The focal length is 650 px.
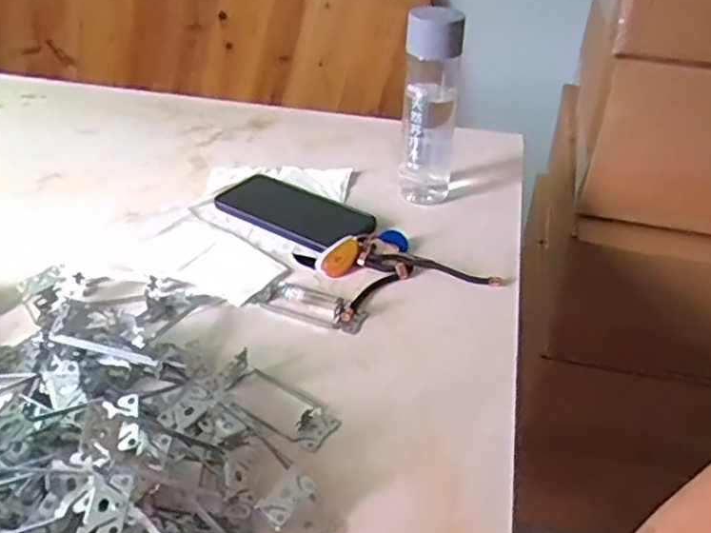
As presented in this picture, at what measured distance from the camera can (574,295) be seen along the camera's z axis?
34.15 inches

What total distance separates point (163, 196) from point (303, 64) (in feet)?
3.025

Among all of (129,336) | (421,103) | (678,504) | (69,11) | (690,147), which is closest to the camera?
(678,504)

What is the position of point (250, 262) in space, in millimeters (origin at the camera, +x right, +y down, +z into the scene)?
(-98, -4, 613)

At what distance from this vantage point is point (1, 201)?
0.698m

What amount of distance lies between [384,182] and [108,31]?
105.1cm

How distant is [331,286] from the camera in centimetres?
58.4

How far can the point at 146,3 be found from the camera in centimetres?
146.1

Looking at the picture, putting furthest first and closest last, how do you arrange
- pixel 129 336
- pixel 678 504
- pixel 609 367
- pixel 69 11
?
1. pixel 69 11
2. pixel 609 367
3. pixel 129 336
4. pixel 678 504

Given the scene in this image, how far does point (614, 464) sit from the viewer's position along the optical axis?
39.36 inches

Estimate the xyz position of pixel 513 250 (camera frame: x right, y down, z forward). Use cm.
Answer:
(16.1, -1.6, 65.2)

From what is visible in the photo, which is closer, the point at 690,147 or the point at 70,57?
the point at 690,147

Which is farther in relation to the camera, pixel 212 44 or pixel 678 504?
pixel 212 44

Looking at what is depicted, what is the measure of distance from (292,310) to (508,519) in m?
0.248

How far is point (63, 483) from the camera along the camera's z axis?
354mm

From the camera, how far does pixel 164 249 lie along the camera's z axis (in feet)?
2.029

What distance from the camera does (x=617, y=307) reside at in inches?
33.72

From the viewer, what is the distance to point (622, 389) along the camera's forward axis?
93.4cm

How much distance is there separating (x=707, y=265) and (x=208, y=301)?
596 mm

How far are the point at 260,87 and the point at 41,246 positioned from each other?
1012 mm

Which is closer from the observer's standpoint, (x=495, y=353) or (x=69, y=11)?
(x=495, y=353)

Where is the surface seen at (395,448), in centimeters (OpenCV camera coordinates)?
(2.8, 12.7, 44.8)

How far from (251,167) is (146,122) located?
219 mm
